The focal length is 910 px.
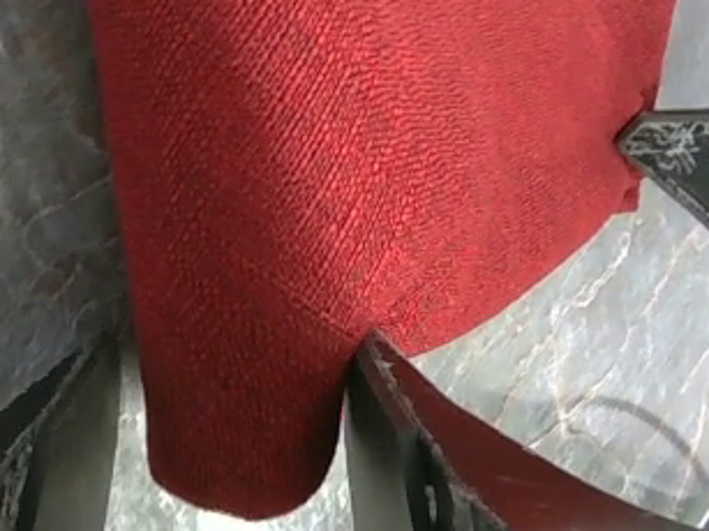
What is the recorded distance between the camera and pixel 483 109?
0.200m

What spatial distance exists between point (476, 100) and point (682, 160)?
10.3 centimetres

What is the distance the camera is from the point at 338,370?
0.503 ft

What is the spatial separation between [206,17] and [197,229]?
31 mm

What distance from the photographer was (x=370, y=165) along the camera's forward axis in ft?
0.495

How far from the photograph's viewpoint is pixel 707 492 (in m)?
0.474

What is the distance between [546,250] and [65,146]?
5.90 inches

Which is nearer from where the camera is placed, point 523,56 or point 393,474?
point 393,474

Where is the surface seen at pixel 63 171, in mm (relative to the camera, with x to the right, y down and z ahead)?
(-45, -14, 135)

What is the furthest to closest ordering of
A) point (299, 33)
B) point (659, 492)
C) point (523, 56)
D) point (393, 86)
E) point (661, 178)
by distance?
1. point (659, 492)
2. point (661, 178)
3. point (523, 56)
4. point (393, 86)
5. point (299, 33)

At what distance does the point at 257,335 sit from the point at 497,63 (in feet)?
0.323

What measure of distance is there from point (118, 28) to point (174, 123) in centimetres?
1.6

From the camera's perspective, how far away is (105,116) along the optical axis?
0.135 m

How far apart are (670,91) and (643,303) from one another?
0.253ft

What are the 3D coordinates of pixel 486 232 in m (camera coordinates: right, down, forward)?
(0.029, -0.008, 0.211)

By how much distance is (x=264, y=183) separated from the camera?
13.4 cm

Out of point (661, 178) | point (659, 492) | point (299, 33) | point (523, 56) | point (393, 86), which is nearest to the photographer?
point (299, 33)

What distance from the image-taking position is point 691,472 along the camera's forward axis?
0.443 metres

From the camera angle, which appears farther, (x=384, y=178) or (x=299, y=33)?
(x=384, y=178)

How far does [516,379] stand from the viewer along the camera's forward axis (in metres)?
0.275

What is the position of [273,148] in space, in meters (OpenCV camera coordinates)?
(-0.012, -0.017, 0.133)

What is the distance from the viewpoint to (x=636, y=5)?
0.268m

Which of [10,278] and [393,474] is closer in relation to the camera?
[393,474]
